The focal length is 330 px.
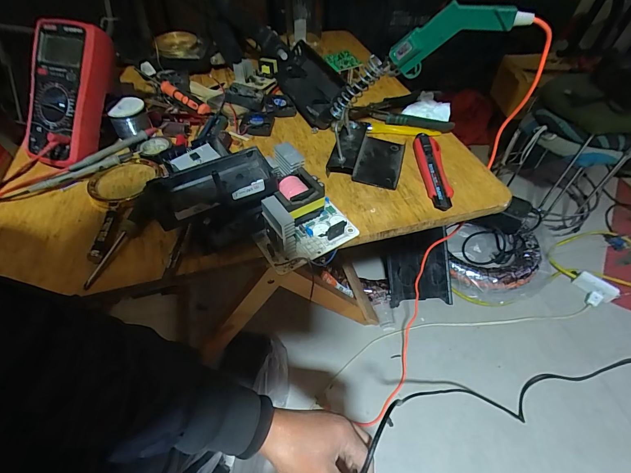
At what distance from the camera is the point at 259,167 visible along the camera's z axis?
1.268 ft

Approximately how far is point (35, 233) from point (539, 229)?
1220 millimetres

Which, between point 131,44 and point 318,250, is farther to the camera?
point 131,44

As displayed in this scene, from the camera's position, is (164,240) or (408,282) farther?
(408,282)

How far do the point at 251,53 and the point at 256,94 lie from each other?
7.71 inches

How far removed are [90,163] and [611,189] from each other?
1625 millimetres

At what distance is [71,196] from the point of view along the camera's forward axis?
0.419 metres

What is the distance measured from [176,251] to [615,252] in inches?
51.57

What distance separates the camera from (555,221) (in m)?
1.108

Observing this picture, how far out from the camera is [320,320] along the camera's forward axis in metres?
0.898

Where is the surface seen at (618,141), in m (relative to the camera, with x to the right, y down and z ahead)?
(0.800, -0.251, 0.862)

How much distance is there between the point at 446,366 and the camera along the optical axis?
2.694ft

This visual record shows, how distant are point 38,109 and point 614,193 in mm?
1678

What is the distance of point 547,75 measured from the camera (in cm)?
106.3

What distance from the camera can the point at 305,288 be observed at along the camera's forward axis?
650 millimetres

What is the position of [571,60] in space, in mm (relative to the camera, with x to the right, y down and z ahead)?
(933, -641, 1192)

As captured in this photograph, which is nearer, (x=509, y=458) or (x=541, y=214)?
(x=509, y=458)

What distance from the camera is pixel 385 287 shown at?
0.900 m

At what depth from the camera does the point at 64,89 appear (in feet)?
1.348

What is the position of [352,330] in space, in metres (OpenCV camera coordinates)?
(0.101, 0.255, 0.885)

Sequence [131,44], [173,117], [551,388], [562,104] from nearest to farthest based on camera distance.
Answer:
[173,117] → [131,44] → [551,388] → [562,104]

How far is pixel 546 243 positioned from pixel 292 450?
1.050 m

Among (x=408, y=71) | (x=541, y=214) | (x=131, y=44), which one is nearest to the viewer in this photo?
(x=408, y=71)
